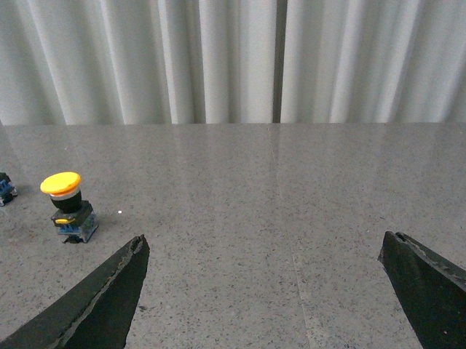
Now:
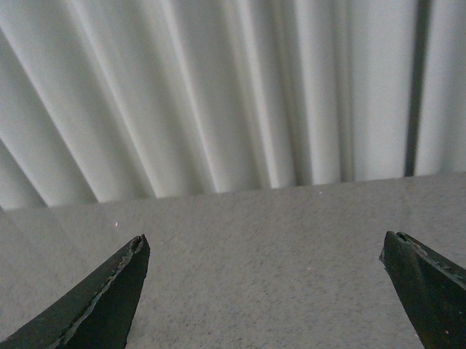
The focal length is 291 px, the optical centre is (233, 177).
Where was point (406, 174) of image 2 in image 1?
[274, 121]
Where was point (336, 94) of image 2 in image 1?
[226, 48]
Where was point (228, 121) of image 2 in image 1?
[139, 58]
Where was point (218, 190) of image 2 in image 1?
[125, 121]
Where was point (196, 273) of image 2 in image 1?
[94, 163]
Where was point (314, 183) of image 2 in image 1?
[207, 122]
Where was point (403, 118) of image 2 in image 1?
[271, 73]
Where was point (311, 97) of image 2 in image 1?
[206, 46]
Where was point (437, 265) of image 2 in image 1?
on the gripper
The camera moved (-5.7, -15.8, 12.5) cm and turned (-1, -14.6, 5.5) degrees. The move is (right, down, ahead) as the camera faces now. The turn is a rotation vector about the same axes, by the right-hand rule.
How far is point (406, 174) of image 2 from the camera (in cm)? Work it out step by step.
Same point in image 1: (274, 121)
Lens distortion: small
Corrected for the turn = (274, 121) rotated by (1, 14.6, -5.5) degrees = (348, 104)
Parallax in y = 104 - 174 = -70 px
Pixels from centre = 104 - 177 = -73 px
Depth = (focal length · move down - pixels from centre · move ahead) / parallax = (291 · (-15.8) - (-73) · 12.5) / (-70) = (-4597.8 - (-912.5)) / (-70) = -3685.3 / (-70) = 52.6 cm
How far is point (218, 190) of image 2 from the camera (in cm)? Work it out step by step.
Same point in image 1: (125, 121)
Lens distortion: small
Corrected for the turn = (125, 121) rotated by (1, 14.6, -5.5) degrees = (199, 126)
Parallax in y = 126 - 190 = -64 px
Pixels from centre = 126 - 177 = -51 px
Depth = (focal length · move down - pixels from centre · move ahead) / parallax = (291 · (-15.8) - (-51) · 12.5) / (-64) = (-4597.8 - (-637.5)) / (-64) = -3960.3 / (-64) = 61.9 cm
